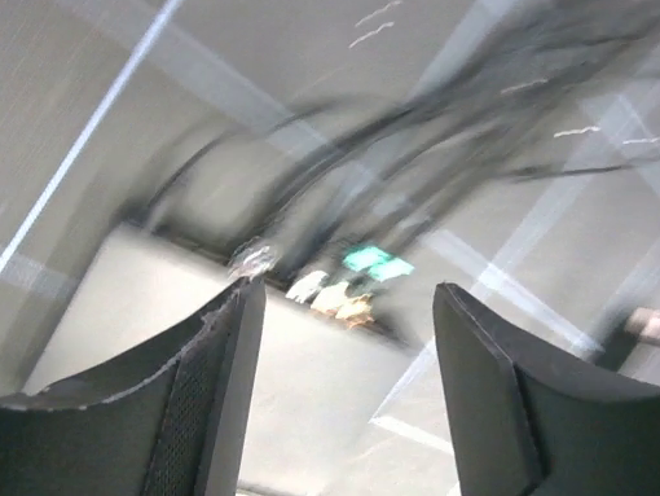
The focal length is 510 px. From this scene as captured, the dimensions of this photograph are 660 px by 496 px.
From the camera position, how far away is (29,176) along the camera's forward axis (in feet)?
0.660

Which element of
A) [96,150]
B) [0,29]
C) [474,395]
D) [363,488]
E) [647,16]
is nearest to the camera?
[474,395]

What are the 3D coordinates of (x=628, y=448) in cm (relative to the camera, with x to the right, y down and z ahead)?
(3.0, 2.0, 5.0)

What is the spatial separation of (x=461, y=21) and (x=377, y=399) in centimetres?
21.0

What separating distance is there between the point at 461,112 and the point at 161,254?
15.2 centimetres

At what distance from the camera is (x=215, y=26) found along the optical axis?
19.7cm

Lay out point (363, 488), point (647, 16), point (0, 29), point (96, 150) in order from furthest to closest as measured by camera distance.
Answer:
point (363, 488) → point (647, 16) → point (96, 150) → point (0, 29)

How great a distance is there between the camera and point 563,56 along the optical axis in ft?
0.801

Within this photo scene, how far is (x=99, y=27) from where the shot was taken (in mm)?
186

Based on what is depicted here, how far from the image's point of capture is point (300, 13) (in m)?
0.203

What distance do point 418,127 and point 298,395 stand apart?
15.7cm

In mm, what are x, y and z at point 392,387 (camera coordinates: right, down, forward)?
(37, 83, 302)

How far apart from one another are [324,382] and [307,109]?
150 mm

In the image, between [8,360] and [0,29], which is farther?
[8,360]

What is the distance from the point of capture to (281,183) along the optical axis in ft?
0.757

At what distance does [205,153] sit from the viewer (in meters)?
0.216

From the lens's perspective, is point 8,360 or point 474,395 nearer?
point 474,395

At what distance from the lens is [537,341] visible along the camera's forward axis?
0.094m

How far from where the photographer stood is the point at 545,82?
0.812ft

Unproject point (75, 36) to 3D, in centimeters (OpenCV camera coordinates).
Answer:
(-9.2, -7.7, 18.6)

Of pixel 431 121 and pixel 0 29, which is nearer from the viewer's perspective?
pixel 0 29

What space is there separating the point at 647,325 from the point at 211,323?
316 millimetres

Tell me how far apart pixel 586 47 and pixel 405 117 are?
10.4 centimetres
